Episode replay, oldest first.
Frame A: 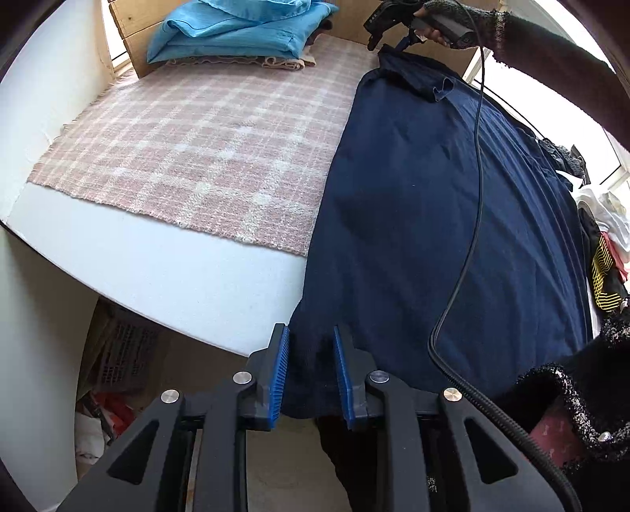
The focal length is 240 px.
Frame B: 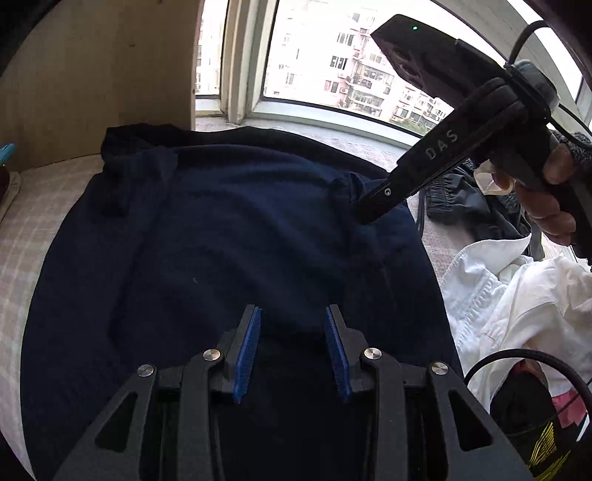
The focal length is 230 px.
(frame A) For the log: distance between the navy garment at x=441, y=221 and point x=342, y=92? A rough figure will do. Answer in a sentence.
The estimated distance from point x=342, y=92 to the navy garment at x=441, y=221 is 213 mm.

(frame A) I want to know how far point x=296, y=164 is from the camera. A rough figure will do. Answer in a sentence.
The distance between the lens and point x=296, y=164 is 186 mm.

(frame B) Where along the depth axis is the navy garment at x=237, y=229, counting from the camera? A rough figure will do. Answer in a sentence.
The camera sees the navy garment at x=237, y=229 at a depth of 183 mm.

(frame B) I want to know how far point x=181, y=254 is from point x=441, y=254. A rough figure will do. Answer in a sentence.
Measured point to point, point x=181, y=254 and point x=441, y=254 are 255 mm apart.

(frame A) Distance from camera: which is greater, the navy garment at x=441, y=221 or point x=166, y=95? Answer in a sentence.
Looking at the navy garment at x=441, y=221 and point x=166, y=95, the one further back is point x=166, y=95.

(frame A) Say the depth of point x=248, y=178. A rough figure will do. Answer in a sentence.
The photo places point x=248, y=178 at a depth of 173 mm.

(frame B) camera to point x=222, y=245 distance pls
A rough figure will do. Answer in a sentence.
The estimated depth of point x=222, y=245 from the camera is 173 mm.

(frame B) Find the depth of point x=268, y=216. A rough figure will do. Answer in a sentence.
Along the camera's viewing axis, point x=268, y=216 is 197 mm out.

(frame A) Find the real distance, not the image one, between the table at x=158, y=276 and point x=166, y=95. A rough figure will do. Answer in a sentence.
The actual distance between the table at x=158, y=276 and point x=166, y=95 is close to 254 mm.

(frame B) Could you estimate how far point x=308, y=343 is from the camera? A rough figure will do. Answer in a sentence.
Along the camera's viewing axis, point x=308, y=343 is 142 mm out.

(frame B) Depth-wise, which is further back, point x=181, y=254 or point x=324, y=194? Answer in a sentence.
Between point x=324, y=194 and point x=181, y=254, the one that lies farther from the camera is point x=324, y=194.

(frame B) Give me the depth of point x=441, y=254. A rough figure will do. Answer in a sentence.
The z-distance from the camera to point x=441, y=254 is 212 mm.

